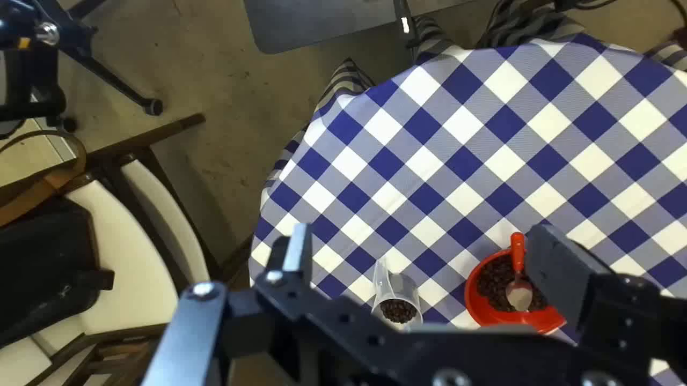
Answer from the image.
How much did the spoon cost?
The photo can't show that.
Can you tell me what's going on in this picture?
A dark gripper reaches over a table with a checked cloth, where a red bowl of coffee beans with a spoon in it stands near a clear container that also holds beans, with chairs off to the side.
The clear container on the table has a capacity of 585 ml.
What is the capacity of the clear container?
585 ml.
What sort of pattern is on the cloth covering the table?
A blue and white check.
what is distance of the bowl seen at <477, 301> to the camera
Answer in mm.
647 millimetres.
